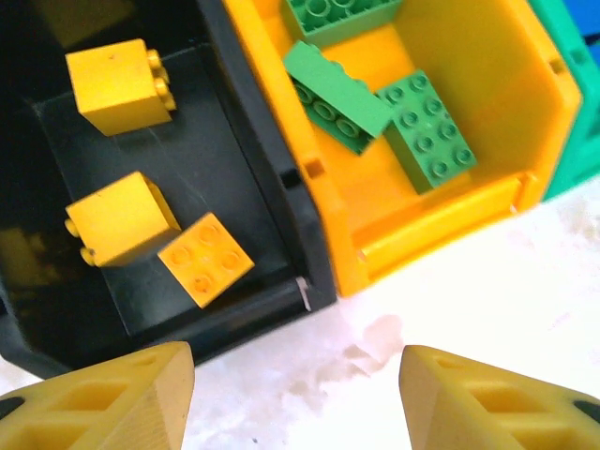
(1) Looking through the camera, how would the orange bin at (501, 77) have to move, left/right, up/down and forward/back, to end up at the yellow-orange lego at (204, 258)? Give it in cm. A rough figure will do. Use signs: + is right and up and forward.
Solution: -14, -9, 0
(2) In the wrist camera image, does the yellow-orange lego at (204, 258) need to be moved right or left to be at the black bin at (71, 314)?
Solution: left
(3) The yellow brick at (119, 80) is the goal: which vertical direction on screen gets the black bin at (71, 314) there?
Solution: up
